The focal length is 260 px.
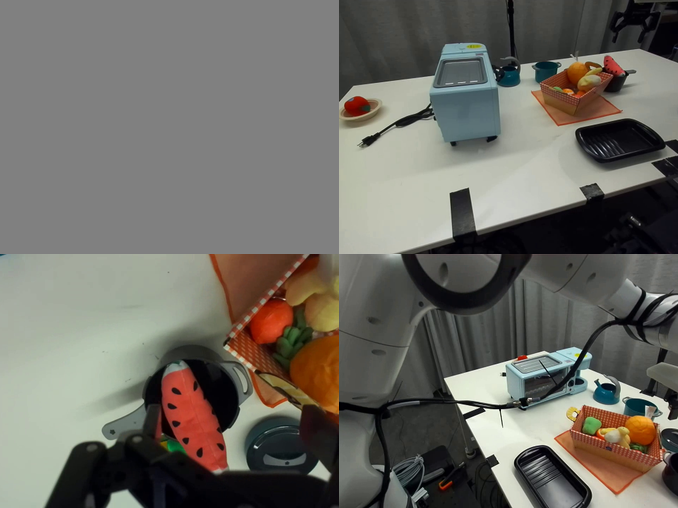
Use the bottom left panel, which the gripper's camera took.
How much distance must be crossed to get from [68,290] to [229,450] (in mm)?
355

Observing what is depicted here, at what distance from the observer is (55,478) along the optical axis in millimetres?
485

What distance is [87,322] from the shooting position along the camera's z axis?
369 millimetres

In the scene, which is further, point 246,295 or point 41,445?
point 41,445

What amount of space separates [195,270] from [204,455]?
23.5 cm

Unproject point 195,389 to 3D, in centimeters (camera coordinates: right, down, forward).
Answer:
(2.9, 1.0, 28.9)

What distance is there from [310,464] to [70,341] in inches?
16.50

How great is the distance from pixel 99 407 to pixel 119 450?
32.1cm

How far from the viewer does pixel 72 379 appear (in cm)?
40.5

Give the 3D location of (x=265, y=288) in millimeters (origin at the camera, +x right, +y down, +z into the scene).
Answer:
(128, -123, 341)

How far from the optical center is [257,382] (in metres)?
0.391

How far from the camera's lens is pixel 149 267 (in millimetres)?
339

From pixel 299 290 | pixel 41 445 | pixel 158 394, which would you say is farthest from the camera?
pixel 41 445

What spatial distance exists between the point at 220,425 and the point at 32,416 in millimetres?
308

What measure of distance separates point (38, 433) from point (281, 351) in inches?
15.86

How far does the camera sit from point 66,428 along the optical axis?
440mm

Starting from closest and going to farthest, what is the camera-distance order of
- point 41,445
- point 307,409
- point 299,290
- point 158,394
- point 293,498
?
point 293,498
point 307,409
point 299,290
point 158,394
point 41,445

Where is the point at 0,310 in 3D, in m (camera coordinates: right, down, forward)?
(-0.233, -0.098, 0.365)

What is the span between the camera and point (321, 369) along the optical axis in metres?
0.271

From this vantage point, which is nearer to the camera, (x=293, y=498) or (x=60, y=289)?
(x=293, y=498)

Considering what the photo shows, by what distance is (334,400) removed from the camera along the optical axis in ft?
0.873

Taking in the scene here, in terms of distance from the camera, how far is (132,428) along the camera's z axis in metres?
0.352

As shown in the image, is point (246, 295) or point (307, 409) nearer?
point (307, 409)
